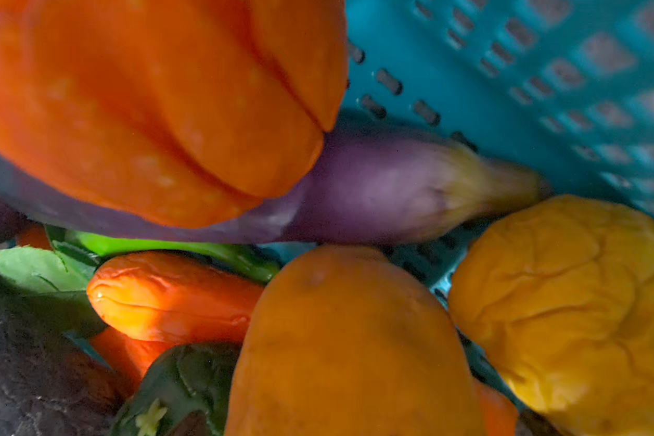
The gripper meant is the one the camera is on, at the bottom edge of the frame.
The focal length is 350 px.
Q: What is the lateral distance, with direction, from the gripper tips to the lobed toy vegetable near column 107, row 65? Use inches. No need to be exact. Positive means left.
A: 1
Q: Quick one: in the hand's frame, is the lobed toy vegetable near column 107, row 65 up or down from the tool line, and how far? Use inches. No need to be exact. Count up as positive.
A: 3
